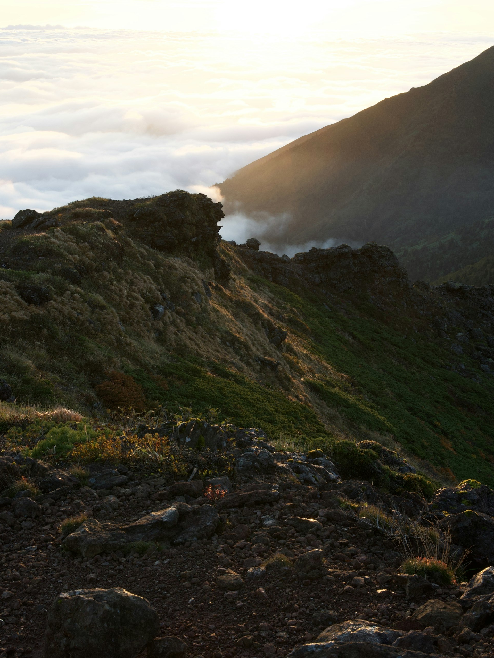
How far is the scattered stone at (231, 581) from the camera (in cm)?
697.3
